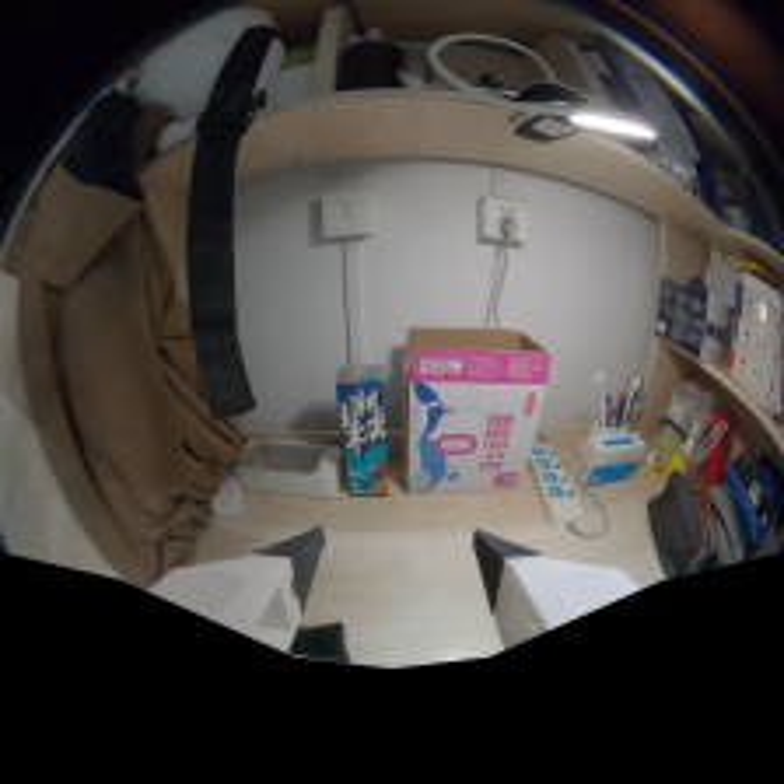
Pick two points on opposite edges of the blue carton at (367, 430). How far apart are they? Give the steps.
True size ≈ 6.1 cm
Edge pixels: (343, 432), (381, 429)
Size in the image = √((381 − 343)² + (432 − 429)²) = 38 px
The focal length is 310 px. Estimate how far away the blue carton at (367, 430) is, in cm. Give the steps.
Distance from the camera = focal length × true size / size in the image = 310 × 6.1 / 38 = 49.8 cm
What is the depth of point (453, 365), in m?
0.432
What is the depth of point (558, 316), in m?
0.579
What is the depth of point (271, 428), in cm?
70.8
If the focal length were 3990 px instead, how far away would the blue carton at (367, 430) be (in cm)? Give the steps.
Distance from the camera = focal length × true size / size in the image = 3990 × 6.1 / 38 = 640.5 cm
